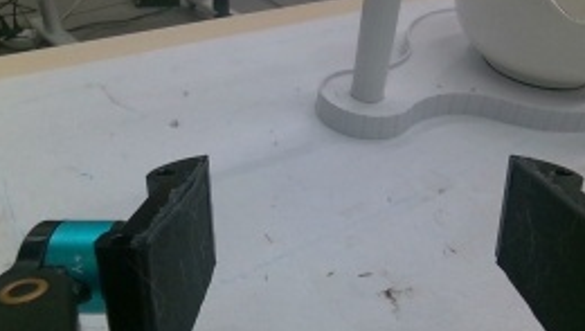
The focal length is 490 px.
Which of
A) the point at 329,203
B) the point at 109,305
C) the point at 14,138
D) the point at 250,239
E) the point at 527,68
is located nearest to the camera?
the point at 109,305

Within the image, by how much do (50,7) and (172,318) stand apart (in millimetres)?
1764

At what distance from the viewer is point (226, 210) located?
228 millimetres

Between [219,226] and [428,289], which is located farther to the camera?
[219,226]

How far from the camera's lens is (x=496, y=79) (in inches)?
12.61

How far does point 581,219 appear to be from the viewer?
7.9cm

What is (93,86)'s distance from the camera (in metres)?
0.306

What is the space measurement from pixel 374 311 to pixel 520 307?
6.1cm

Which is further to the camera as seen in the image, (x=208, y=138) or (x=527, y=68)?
(x=527, y=68)

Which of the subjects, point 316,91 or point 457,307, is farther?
point 316,91

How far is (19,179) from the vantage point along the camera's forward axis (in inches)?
9.31

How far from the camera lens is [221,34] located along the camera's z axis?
0.380 m

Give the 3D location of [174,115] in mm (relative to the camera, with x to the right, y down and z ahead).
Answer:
(-68, -28, 287)

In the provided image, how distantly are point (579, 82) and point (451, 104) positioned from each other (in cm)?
8.3

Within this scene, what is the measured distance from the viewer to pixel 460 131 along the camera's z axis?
29.4 cm

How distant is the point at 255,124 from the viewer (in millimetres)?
285

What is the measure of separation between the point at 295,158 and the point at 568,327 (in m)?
0.189

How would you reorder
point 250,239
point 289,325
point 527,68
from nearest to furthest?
point 289,325 < point 250,239 < point 527,68

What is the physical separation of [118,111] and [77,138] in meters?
0.031

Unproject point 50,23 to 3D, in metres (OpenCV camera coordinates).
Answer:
(-0.770, -0.451, 1.611)

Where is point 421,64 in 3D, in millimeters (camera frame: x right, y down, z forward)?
(88, -69, 332)

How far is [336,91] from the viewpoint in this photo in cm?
29.3

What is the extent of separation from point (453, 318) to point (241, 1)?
209.4 centimetres
